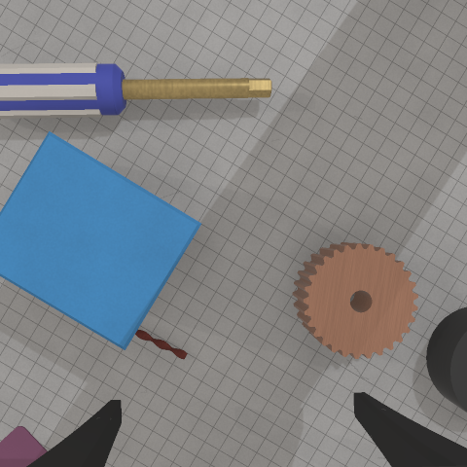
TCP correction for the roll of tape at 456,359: 3.8 inches right, 0.5 inches up
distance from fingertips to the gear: 2.8 inches
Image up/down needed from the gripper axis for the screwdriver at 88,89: Up
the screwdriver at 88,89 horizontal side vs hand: Left
